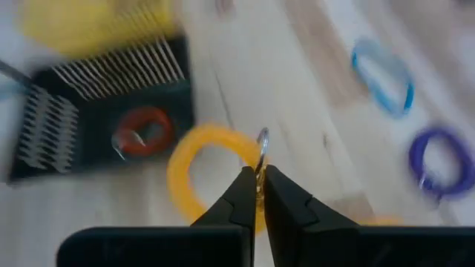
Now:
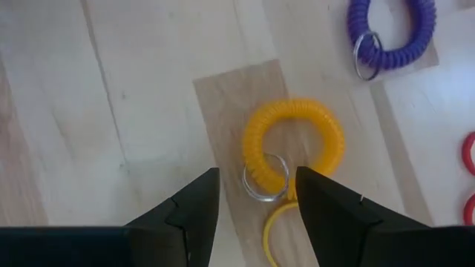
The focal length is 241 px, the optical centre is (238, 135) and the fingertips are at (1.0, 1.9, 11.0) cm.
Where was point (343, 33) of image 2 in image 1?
[405, 168]
